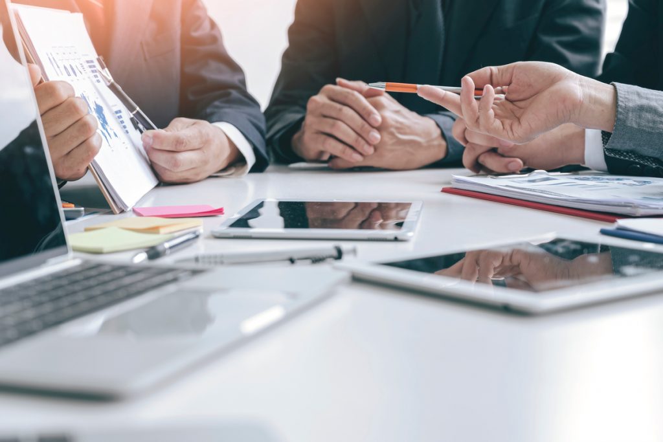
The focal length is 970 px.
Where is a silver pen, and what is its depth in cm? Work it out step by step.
Position in the image: (274, 256)
Endpoints: (179, 261), (355, 251)
Span in the image = √((355 - 179)² + (261 - 251)²) = 176 px
Actual span ≈ 13.7 cm
Distance from the camera = focal length × actual span / span in the image = 970 × 13.7 / 176 = 75.5 cm
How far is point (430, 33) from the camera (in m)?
1.547
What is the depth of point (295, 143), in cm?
149.3
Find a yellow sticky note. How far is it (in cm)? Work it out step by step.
Position in the image: (152, 224)
Endpoints: (85, 228), (202, 223)
Span in the image = √((202 - 85)² + (228 - 223)²) = 117 px
Actual span ≈ 10.3 cm
Distance from the camera = focal length × actual span / span in the image = 970 × 10.3 / 117 = 85.4 cm
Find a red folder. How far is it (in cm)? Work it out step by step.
Position in the image: (537, 206)
Endpoints: (442, 189), (632, 217)
Span in the image = √((632 - 442)² + (217 - 189)²) = 192 px
Actual span ≈ 18.8 cm
Distance from the camera = focal length × actual span / span in the image = 970 × 18.8 / 192 = 95.0 cm
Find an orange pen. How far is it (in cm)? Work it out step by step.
Position in the image: (416, 88)
Endpoints: (368, 84), (504, 96)
Span in the image = √((504 - 368)² + (96 - 84)²) = 137 px
Actual span ≈ 16.4 cm
Distance from the camera = focal length × actual span / span in the image = 970 × 16.4 / 137 = 116.1 cm
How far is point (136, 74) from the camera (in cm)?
147.6
